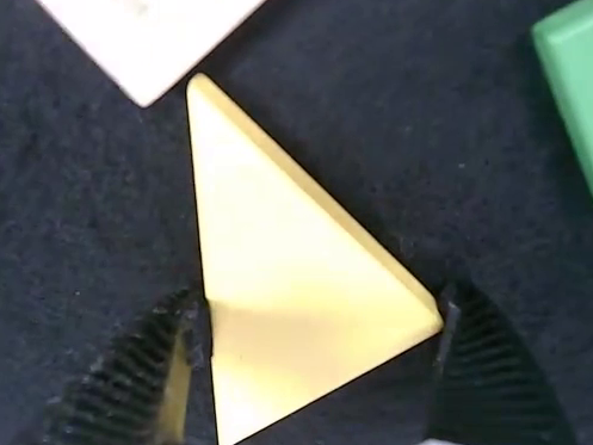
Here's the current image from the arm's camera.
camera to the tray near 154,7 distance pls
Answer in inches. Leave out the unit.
3.5
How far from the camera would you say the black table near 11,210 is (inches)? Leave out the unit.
4.5
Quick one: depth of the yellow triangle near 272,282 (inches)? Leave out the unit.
4.3
